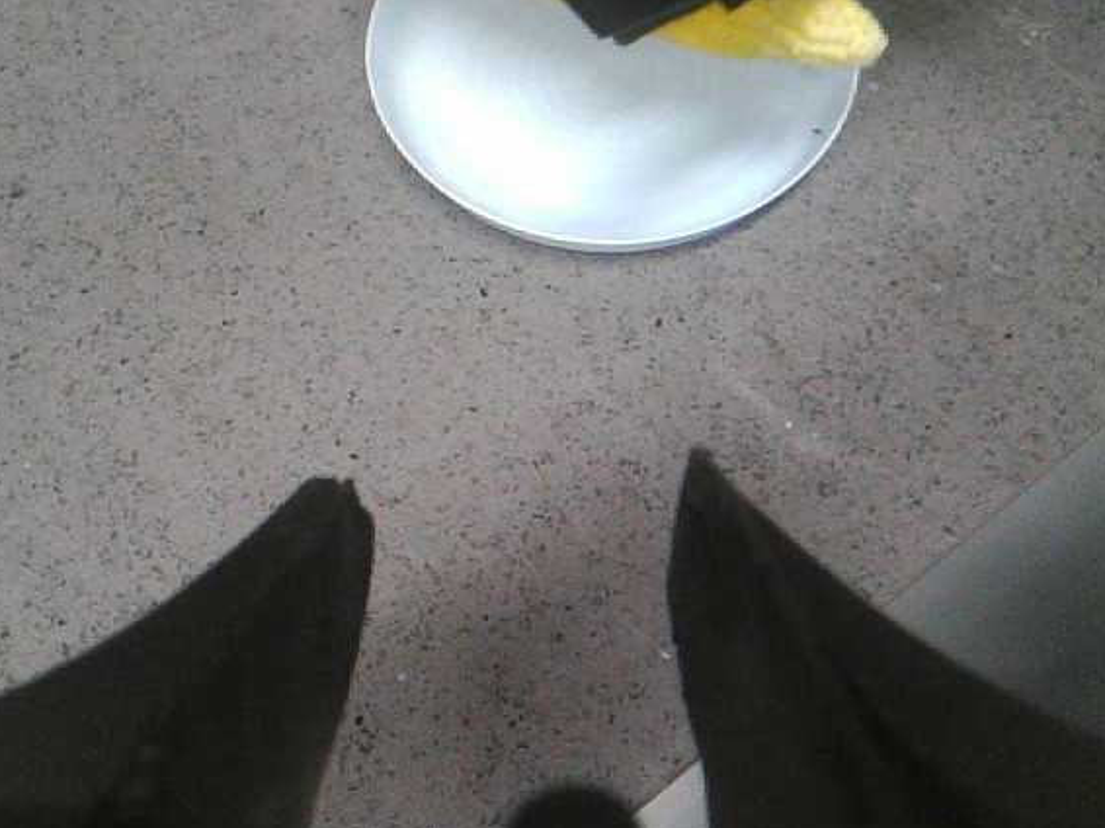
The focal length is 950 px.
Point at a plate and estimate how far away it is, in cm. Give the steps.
Position in the image: (582, 141)
Edges: (368, 61), (793, 184)
Span in the image = √((793 − 368)² + (184 − 61)²) = 442 px
Real span ≈ 16.2 cm
Depth = focal length × real span ÷ span in the image = 950 × 16.2 ÷ 442 = 34.8 cm
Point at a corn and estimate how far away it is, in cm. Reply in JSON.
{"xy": [813, 24], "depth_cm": 28.5}
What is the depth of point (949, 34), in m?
0.379
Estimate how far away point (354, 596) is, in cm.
11.5
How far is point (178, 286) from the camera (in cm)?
34.2
